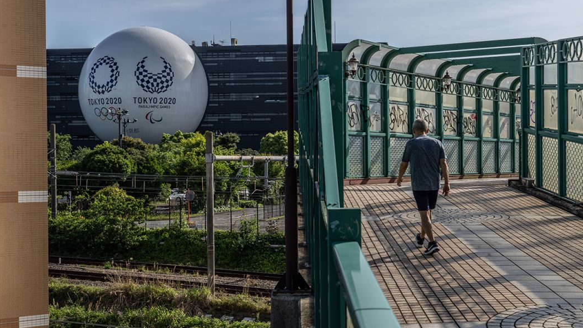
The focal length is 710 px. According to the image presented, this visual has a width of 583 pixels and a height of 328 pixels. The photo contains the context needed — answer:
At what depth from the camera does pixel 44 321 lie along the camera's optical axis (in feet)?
42.7

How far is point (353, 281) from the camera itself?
207cm

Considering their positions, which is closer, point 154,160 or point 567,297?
point 567,297

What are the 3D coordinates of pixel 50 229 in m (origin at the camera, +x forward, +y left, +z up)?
(33.02, 11.24, -3.05)

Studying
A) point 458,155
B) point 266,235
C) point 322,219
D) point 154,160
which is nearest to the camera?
point 322,219

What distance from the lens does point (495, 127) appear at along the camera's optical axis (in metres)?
20.0

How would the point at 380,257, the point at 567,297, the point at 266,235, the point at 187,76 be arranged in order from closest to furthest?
the point at 567,297, the point at 380,257, the point at 266,235, the point at 187,76

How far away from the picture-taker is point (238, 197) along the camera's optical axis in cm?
4007

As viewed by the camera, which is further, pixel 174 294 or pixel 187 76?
pixel 187 76

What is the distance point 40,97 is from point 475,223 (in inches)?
318

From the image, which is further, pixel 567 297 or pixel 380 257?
pixel 380 257

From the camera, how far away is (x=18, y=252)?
42.2 feet

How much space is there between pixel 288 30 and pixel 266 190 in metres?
33.2

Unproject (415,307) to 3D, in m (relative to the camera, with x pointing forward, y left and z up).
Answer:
(5.64, -0.99, -1.14)

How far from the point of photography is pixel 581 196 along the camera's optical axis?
10770 millimetres

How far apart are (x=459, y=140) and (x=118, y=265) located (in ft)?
52.0

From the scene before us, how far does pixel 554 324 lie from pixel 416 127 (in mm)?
3425

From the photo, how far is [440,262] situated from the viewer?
7.34 m

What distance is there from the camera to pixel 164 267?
2756 centimetres

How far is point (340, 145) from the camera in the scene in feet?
14.4

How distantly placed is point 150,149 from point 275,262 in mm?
32203

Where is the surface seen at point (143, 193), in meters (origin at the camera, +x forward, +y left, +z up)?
(44.76, 9.39, -1.88)

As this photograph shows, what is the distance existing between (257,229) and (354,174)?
1409 cm
